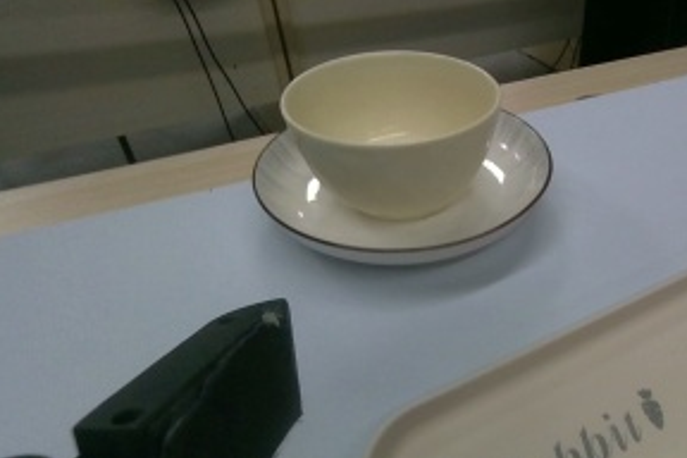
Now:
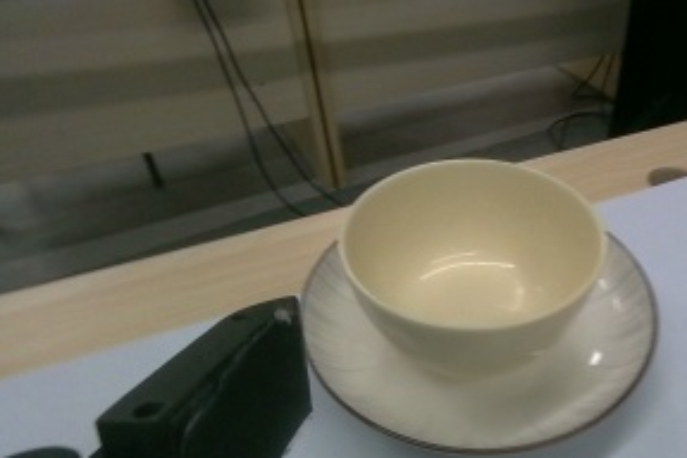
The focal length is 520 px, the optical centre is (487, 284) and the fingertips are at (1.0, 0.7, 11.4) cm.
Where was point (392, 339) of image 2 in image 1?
[330, 181]
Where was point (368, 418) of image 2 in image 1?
[311, 236]
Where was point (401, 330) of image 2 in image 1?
[336, 163]
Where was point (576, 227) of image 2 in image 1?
[480, 92]
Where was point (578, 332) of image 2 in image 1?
[489, 189]
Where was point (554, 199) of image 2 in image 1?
[465, 77]
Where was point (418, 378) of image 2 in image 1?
[356, 227]
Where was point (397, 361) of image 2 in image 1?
[339, 216]
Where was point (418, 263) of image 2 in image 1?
[357, 132]
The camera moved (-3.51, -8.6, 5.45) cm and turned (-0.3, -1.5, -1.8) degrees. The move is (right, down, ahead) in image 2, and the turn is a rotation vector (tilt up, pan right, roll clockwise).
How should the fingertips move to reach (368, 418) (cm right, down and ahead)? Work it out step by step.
Same point in image 1: (311, 236)
Lens distortion: small
Without the rotation = (311, 236) rotated by (0.3, 1.5, 1.8) degrees = (328, 228)
Disparity in y = 228 - 418 = -190 px
Pixels from centre = 228 - 284 = -56 px
Depth = (focal length × move down - pixels from centre × move ahead) / disparity = (520 × (-8.6) - (-56) × 5.45) / (-190) = (-4472 - (-305.2)) / (-190) = -4166.8 / (-190) = 21.9 cm
Right of the camera = (x - centre x) × depth / focal length = (368 - 487) × 21.9 / 520 = -5.0 cm
Down from the camera = (y - centre y) × depth / focal length = (418 - 284) × 21.9 / 520 = 5.6 cm
Offset = (right, down, depth) - fingertips = (-5.0, 5.6, 21.9) - (1.0, 0.7, 11.4) = (-6.0, 4.9, 10.5) cm
Between the fingers? no
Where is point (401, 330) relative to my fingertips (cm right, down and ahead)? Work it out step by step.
Same point in image 1: (336, 163)
Lens distortion: small
Without the rotation = (336, 163) rotated by (0.3, 1.5, 1.8) degrees = (354, 157)
Disparity in y = 157 - 330 = -173 px
Pixels from centre = 157 - 284 = -127 px
Depth = (focal length × move down - pixels from centre × move ahead) / disparity = (520 × (-8.6) - (-127) × 5.45) / (-173) = (-4472 - (-692.15)) / (-173) = -3779.85 / (-173) = 21.8 cm
Right of the camera = (x - centre x) × depth / focal length = (401 - 487) × 21.8 / 520 = -3.6 cm
Down from the camera = (y - centre y) × depth / focal length = (330 - 284) × 21.8 / 520 = 1.9 cm
Offset = (right, down, depth) - fingertips = (-3.6, 1.9, 21.8) - (1.0, 0.7, 11.4) = (-4.6, 1.2, 10.4) cm
Between the fingers? no
